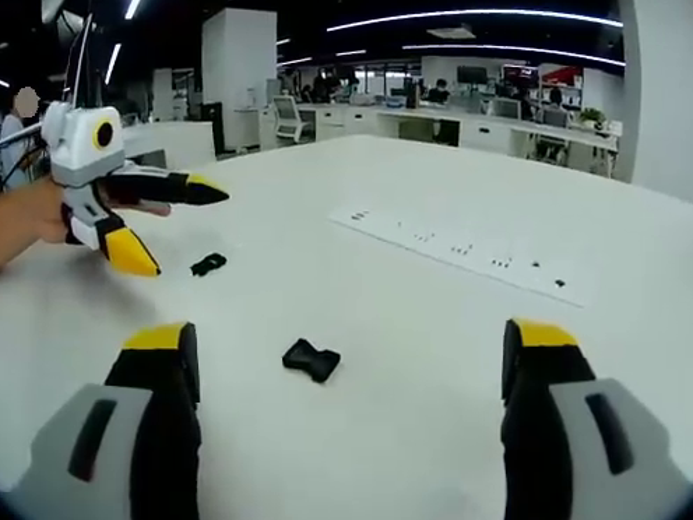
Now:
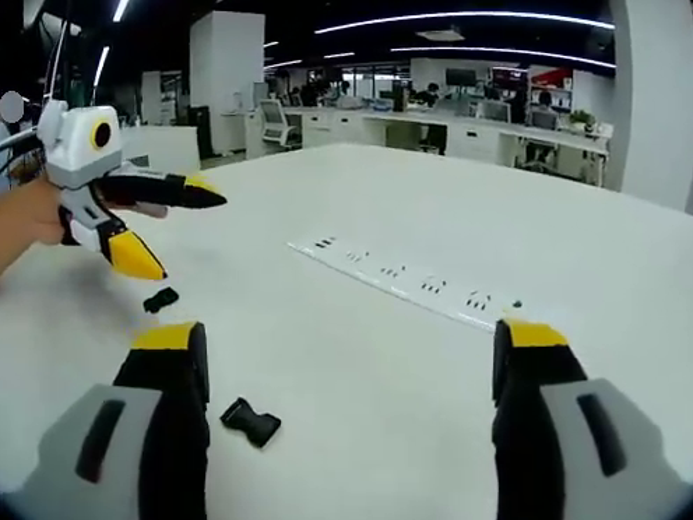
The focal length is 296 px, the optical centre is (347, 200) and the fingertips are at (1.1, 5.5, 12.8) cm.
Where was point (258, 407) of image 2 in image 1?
[317, 346]
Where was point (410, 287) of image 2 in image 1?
[439, 249]
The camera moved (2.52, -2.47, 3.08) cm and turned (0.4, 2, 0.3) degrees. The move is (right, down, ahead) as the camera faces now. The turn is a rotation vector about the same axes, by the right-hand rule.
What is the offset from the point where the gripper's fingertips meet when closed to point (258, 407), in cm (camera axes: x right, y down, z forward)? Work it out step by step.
Same point in image 1: (317, 346)
Lens distortion: too large to triangulate
Depth ≈ 12.8 cm
Right of the camera ≈ -4.9 cm
Down from the camera ≈ 11.4 cm
Offset = (right, down, depth) - fingertips = (-4.9, 11.4, 12.8) - (1.1, 5.5, 12.8) = (-6.0, 5.9, 0.0) cm
Between the fingers? no
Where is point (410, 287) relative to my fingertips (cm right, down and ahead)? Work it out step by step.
Same point in image 1: (439, 249)
Lens distortion: small
With the camera's turn undone = (439, 249) rotated by (-0.4, -2, -0.3) degrees = (428, 250)
Shift in y = 250 - 287 = -37 px
Pixels from centre = 250 - 200 = 50 px
Depth = (focal length · move down - pixels from centre · move ahead) / shift = (296 · (-2.47) - 50 · 3.08) / (-37) = (-731.12 - 154) / (-37) = -885.12 / (-37) = 23.9 cm
Right of the camera ≈ 5.3 cm
Down from the camera ≈ 7.4 cm
Offset = (right, down, depth) - fingertips = (5.3, 7.4, 23.9) - (1.1, 5.5, 12.8) = (4.2, 1.9, 11.1) cm
Between the fingers? no
